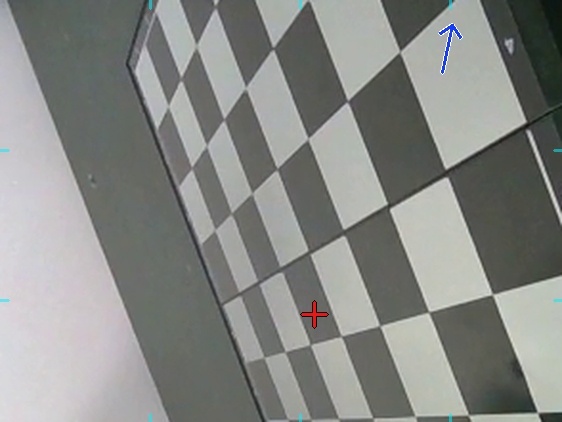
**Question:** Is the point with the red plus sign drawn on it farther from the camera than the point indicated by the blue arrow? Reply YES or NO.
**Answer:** YES

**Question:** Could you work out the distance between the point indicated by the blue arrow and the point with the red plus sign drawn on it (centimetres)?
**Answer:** 14.2

